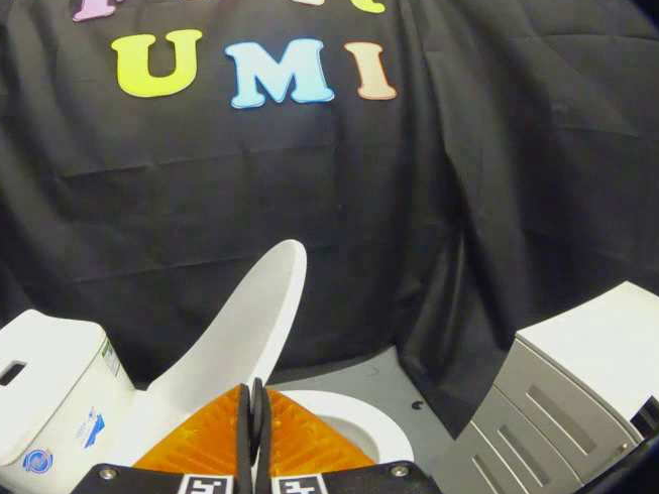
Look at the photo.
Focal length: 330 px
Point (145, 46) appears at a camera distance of 822 millimetres.
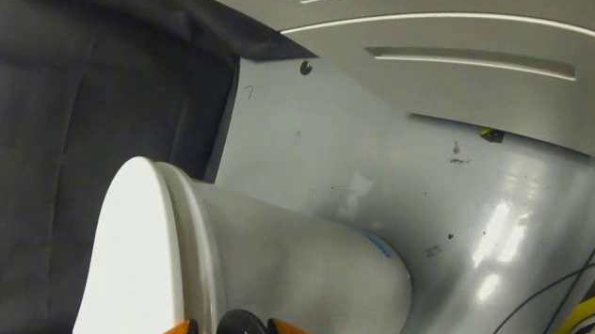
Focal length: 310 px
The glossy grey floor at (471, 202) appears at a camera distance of 435 millimetres.
